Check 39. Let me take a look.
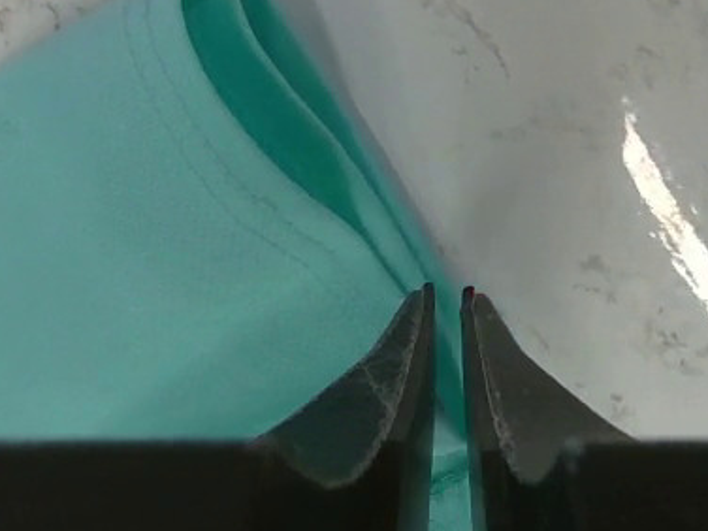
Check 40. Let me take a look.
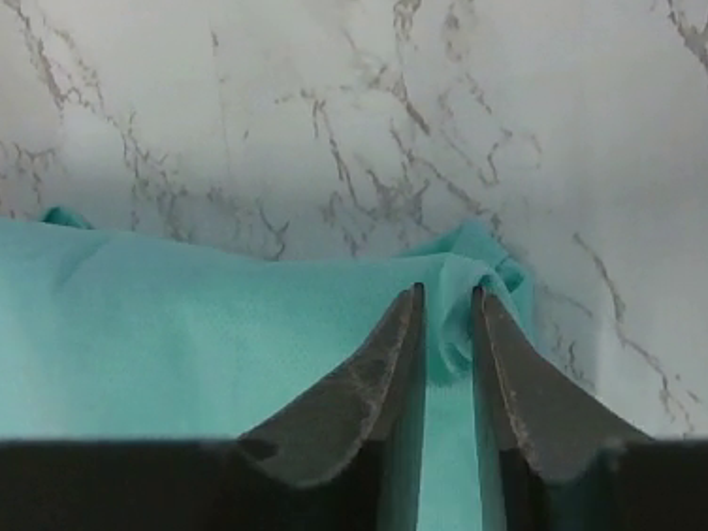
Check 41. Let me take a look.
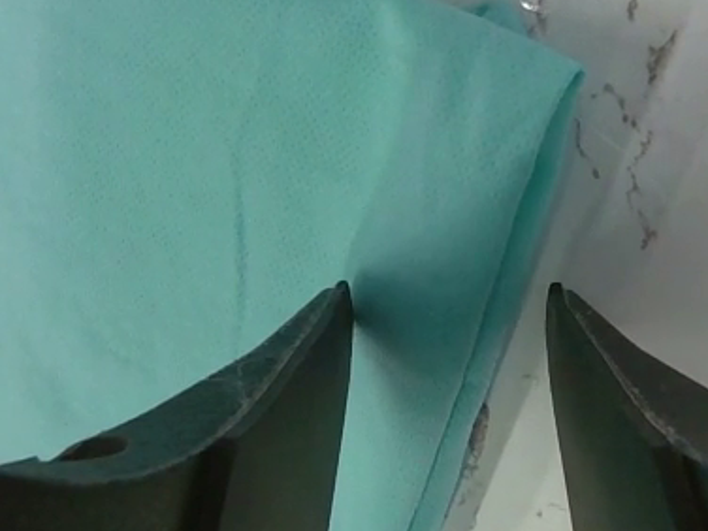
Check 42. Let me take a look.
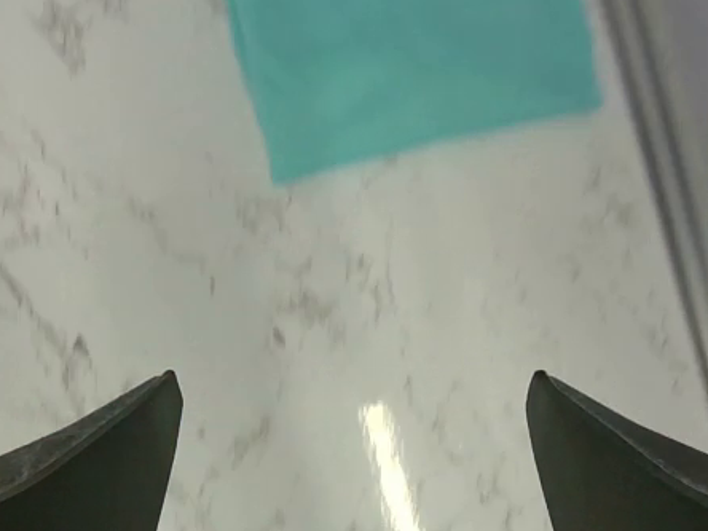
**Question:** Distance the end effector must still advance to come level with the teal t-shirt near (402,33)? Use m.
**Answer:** About 0.346 metres

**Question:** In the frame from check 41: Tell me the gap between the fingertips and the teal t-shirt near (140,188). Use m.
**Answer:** About 0.080 metres

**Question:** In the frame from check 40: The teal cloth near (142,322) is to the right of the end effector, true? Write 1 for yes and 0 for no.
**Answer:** 0

